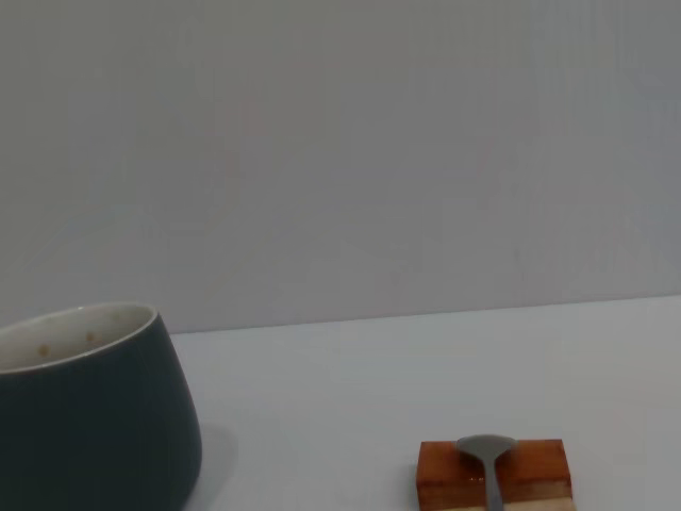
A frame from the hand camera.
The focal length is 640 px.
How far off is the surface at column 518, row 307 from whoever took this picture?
About 49.7 cm.

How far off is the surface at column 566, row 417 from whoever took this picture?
About 32.8 cm.

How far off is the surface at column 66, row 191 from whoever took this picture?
About 49.8 cm.

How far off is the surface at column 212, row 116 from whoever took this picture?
About 47.0 cm.

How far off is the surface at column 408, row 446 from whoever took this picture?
About 31.9 cm.

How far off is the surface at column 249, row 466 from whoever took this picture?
About 31.7 cm.

